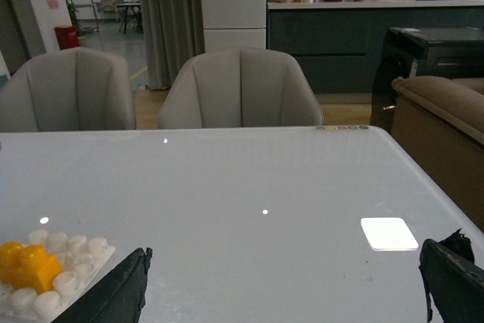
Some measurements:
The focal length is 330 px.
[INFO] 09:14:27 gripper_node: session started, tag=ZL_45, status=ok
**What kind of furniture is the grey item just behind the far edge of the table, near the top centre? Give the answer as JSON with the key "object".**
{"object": "chair"}

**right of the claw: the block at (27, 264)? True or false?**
false

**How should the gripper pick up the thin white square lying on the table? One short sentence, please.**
Since it looks thin and flat, grip it gently by opposite edges or slide it to the table's edge first.

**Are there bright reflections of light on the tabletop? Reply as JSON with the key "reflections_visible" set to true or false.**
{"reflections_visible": true}

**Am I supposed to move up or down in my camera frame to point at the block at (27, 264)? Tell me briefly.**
Down, in the image.

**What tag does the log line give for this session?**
The tag is ZL_45.

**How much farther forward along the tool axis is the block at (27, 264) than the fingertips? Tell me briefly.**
18.3 cm along the approach axis.

